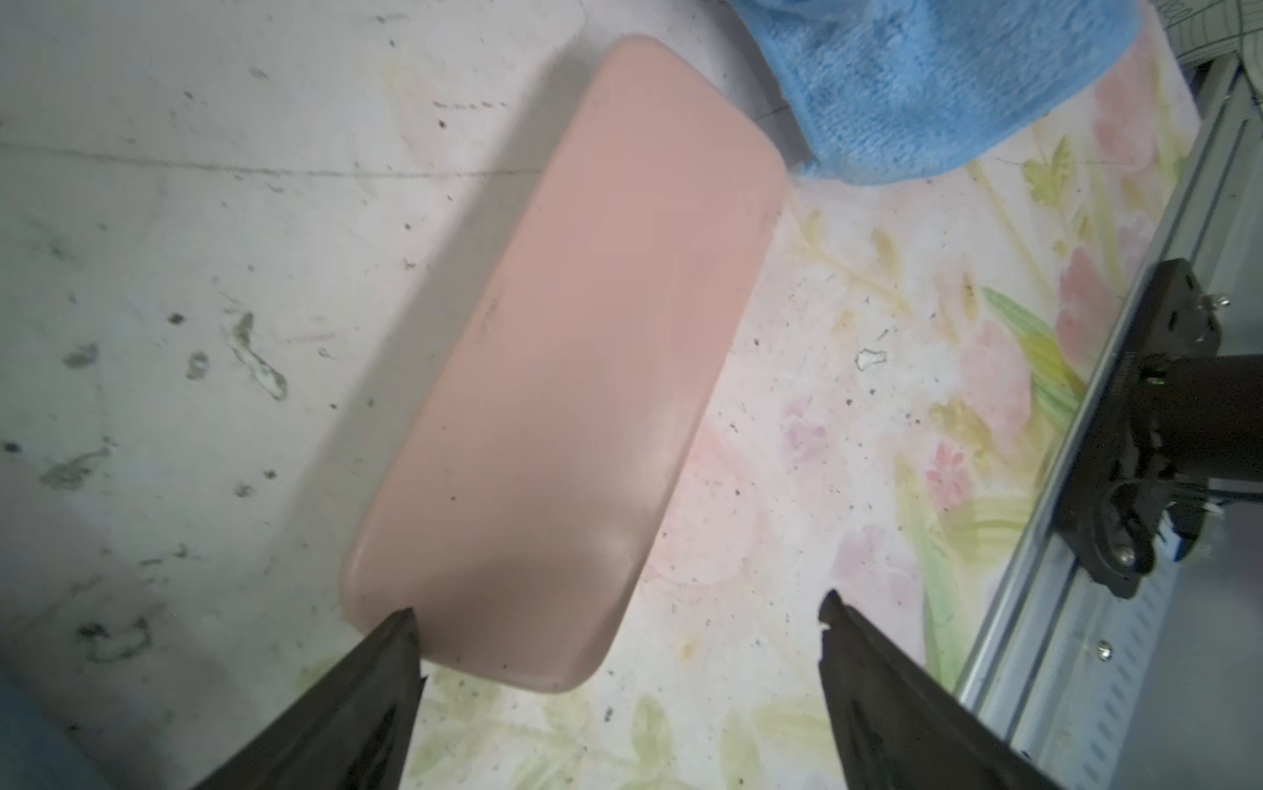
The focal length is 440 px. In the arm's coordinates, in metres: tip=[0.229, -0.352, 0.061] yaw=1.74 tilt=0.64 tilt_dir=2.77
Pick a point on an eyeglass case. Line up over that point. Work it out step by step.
Eyeglass case: at (573, 370)
Spot straight below the gripper: (598, 604)
Gap right in the image ≈ -0.007 m
Gap up in the image ≈ 0.056 m
Image right, in the arm's axes = (cos(yaw), sin(yaw)) = (cos(1.74), sin(1.74)) = (-0.168, 0.986)
Image up, in the arm's axes = (-sin(yaw), cos(yaw)) = (-0.986, -0.168)
Move = gap right × image right + gap up × image up = -0.007 × (-0.168, 0.986) + 0.056 × (-0.986, -0.168) = (-0.054, -0.016) m
Target = tip + move = (0.229, -0.352) + (-0.054, -0.016) = (0.175, -0.368) m
Length of the move = √((-0.054)² + (-0.016)²) = 0.056 m
Lined up already (within 0.02 m)? 0.056 ≥ 0.02, so no
